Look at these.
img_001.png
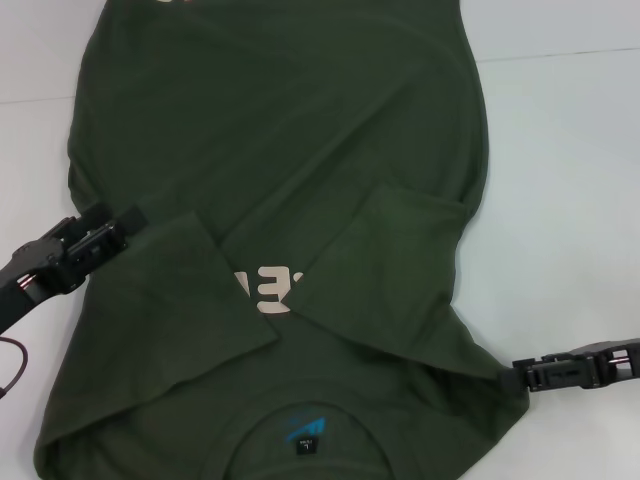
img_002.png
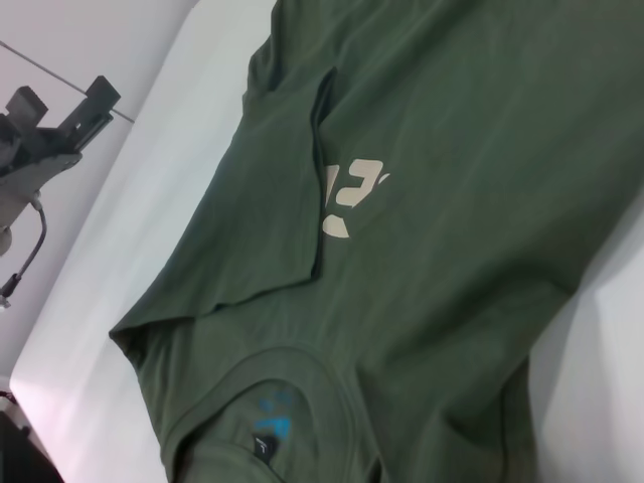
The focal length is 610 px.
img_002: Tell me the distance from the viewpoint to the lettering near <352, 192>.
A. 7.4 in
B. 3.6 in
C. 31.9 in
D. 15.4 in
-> D
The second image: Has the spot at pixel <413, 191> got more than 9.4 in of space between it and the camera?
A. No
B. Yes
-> B
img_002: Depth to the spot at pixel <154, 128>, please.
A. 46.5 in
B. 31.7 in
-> B
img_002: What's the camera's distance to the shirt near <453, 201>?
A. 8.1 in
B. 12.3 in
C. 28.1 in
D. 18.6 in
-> B
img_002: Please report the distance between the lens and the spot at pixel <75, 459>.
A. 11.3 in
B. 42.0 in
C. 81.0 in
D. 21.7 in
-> D
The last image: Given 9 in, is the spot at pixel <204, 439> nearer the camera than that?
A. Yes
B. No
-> B
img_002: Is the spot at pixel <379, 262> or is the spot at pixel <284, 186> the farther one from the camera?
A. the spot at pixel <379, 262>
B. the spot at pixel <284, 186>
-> B
